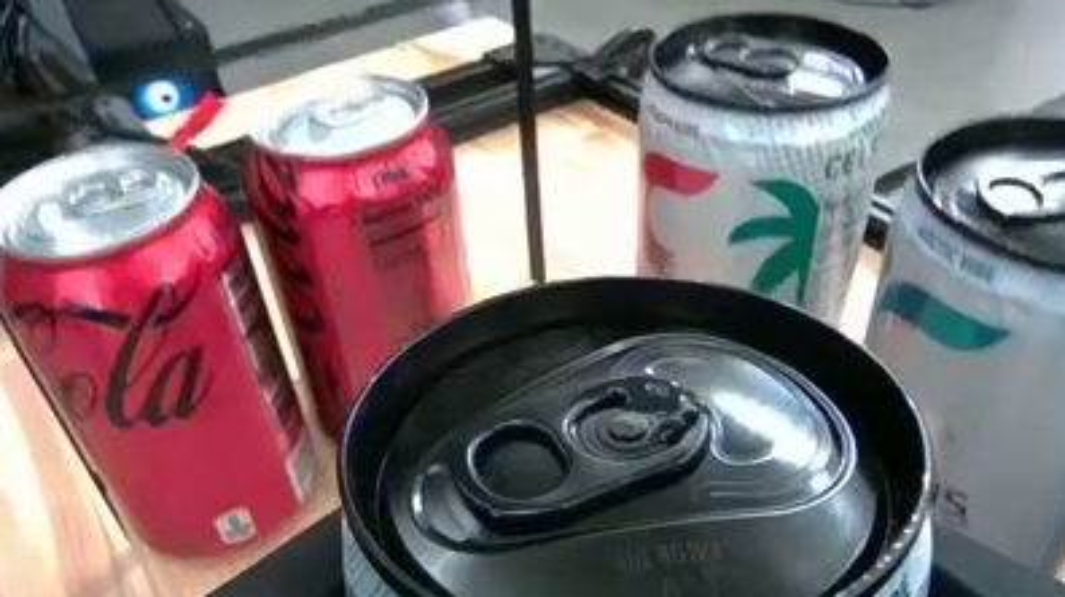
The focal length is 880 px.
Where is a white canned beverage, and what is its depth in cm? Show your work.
Location: (765, 87)
Opposite edges: (642, 134), (871, 180)
Apparent size = √((871 - 642)² + (180 - 134)²) = 234 px
Actual size ≈ 5.3 cm
Depth = focal length × actual size / apparent size = 880 × 5.3 / 234 = 19.9 cm
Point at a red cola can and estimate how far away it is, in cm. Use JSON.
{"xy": [125, 291], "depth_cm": 21.7}
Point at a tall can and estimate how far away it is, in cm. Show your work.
Location: (633, 455)
Opposite edges: (345, 579), (926, 579)
Apparent size = 926 - 345 = 581 px
Actual size ≈ 5.1 cm
Depth = focal length × actual size / apparent size = 880 × 5.1 / 581 = 7.7 cm
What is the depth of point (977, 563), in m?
0.084
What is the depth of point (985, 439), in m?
0.158
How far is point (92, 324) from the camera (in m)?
0.218
